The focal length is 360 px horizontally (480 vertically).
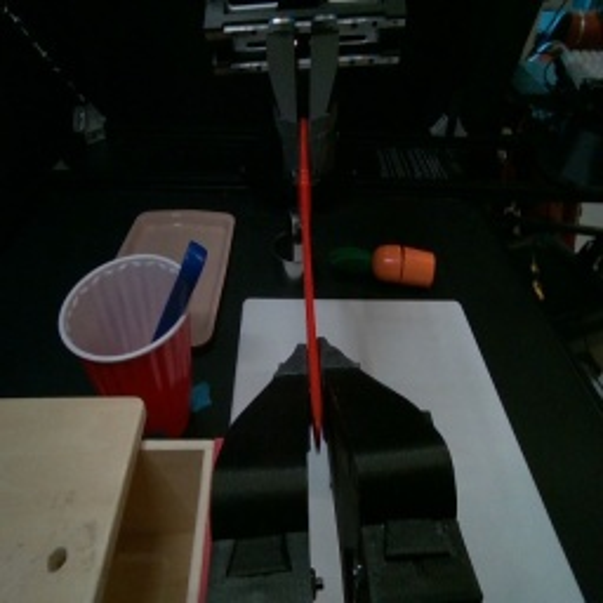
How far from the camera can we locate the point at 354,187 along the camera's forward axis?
2.061ft

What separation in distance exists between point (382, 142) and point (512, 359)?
1.507ft

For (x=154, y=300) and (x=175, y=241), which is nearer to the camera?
(x=154, y=300)

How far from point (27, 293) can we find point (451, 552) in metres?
0.55

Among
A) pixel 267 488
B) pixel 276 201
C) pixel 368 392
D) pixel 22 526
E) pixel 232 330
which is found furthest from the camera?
pixel 276 201

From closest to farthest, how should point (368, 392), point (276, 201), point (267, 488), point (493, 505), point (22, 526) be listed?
1. point (267, 488)
2. point (368, 392)
3. point (22, 526)
4. point (493, 505)
5. point (276, 201)

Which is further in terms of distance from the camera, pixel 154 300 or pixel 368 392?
pixel 154 300

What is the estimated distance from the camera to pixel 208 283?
46.5 cm

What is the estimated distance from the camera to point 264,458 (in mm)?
76

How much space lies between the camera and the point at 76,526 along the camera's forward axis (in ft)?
0.55

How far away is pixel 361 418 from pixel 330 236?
462mm

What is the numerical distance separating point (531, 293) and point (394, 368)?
0.22 m

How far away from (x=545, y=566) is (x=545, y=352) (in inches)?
7.44

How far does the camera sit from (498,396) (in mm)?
342

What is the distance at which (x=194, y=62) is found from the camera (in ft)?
2.20

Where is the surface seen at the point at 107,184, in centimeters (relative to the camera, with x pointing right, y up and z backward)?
(-35.6, 16.1, -65.4)

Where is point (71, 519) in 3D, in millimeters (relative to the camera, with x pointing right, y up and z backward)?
(-110, -77, -171)

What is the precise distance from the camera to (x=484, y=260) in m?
0.50

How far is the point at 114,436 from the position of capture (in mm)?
199

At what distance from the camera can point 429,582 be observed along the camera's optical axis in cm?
6.5

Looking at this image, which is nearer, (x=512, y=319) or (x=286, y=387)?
(x=286, y=387)

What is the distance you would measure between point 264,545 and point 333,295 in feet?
1.26

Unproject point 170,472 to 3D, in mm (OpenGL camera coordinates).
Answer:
(-83, -80, -227)
